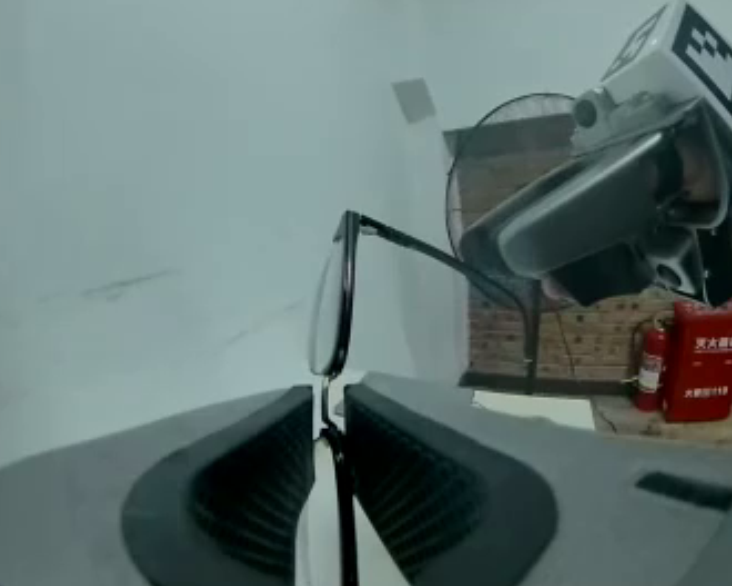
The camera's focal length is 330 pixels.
Prompt: Tell me how far into the scene the spot at (x=318, y=158) sits, measured from the camera. A rough figure will do. Use a full sentence.
Response: In camera coordinates, the spot at (x=318, y=158) has a depth of 83 centimeters.

Prompt: Tell me how far into the scene the spot at (x=566, y=132) sits, measured from the camera. A rough figure will do. Use a full sentence.
Response: In camera coordinates, the spot at (x=566, y=132) has a depth of 135 centimeters.

Prompt: Tell me how far into the scene the spot at (x=196, y=320) sits, measured from the camera. A rough figure will do. Use a full sentence.
Response: In camera coordinates, the spot at (x=196, y=320) has a depth of 53 centimeters.

Prompt: Tell me how far into the scene the spot at (x=429, y=218) sits, measured from the camera. A rough figure will do. Use a full sentence.
Response: In camera coordinates, the spot at (x=429, y=218) has a depth of 159 centimeters.

Prompt: Tell me how far into the scene the spot at (x=134, y=371) sits, measured from the camera. A rough figure will do. Use a full sentence.
Response: In camera coordinates, the spot at (x=134, y=371) has a depth of 43 centimeters.

Prompt: Tell me how far into the scene the spot at (x=47, y=265) sits, measured from the camera. A rough figure will do. Use a full sentence.
Response: In camera coordinates, the spot at (x=47, y=265) has a depth of 31 centimeters.

Prompt: Could you estimate how far the spot at (x=202, y=160) is from the camera? A rough figure will do. Use a full sentence.
Response: By my estimate, the spot at (x=202, y=160) is 51 centimeters from the camera.

